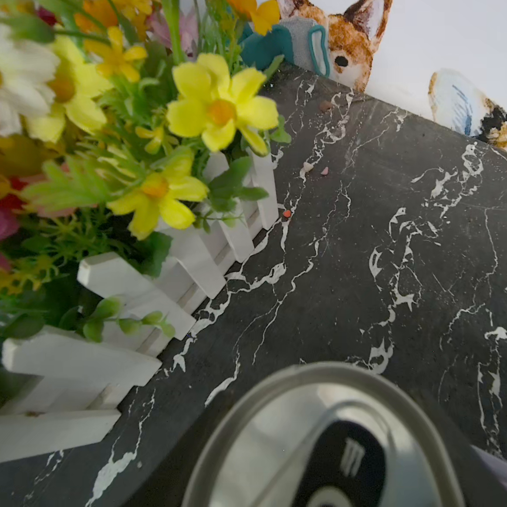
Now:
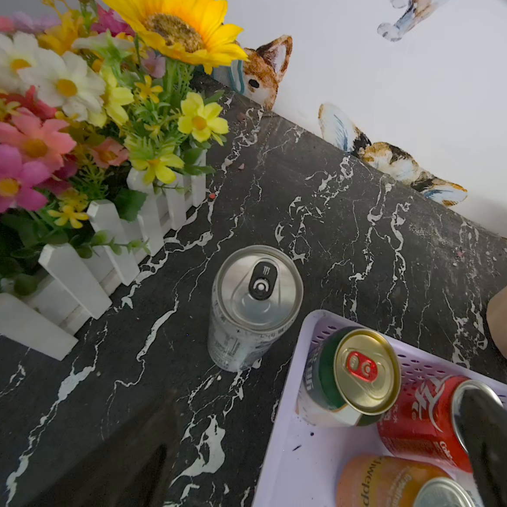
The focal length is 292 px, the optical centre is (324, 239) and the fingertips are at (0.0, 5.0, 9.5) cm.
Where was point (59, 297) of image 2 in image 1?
[72, 383]
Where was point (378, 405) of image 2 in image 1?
out of view
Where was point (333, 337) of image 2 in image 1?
out of view
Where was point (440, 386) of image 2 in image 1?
out of view
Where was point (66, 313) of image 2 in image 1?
[98, 389]
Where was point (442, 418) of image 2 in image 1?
out of view
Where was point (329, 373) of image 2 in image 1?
out of view
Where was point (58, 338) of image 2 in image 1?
[84, 427]
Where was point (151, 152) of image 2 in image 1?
[143, 177]
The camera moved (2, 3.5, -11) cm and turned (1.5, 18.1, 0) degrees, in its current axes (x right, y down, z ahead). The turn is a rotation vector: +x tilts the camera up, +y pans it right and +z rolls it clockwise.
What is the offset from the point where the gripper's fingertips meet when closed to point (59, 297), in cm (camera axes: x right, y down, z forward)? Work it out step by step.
Match in image 1: (72, 383)
Lens distortion: small
With the camera's turn undone = (72, 383) rotated by (-1.5, -18.1, 0) degrees = (-168, 464)
Disparity in x = -168 - 59 = -227 px
Pixels from centre = -168 - 324 = -492 px
Depth = (focal length × move right - pixels from centre × move ahead) / disparity = (292 × 2 - (-492) × (-11)) / (-227) = (584 - 5412) / (-227) = -4828 / (-227) = 21.3 cm
Right of the camera ≈ -19.3 cm
Down from the camera ≈ 3.9 cm
From the fingertips = (right, down, depth) - fingertips = (-19.3, 3.9, 21.3) - (0.0, 5.0, 9.5) = (-19.3, -1.1, 11.8) cm
Is that point where the fingertips would close? no
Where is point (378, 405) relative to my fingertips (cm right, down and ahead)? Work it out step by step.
Match in image 1: out of view, so can't triangulate
Depth ≈ 20.6 cm
Right of the camera ≈ 3.8 cm
Down from the camera ≈ 11.0 cm
From the fingertips = (right, down, depth) - fingertips = (3.8, 11.0, 20.6) - (0.0, 5.0, 9.5) = (3.8, 6.0, 11.1) cm
Is that point where the fingertips would close? no
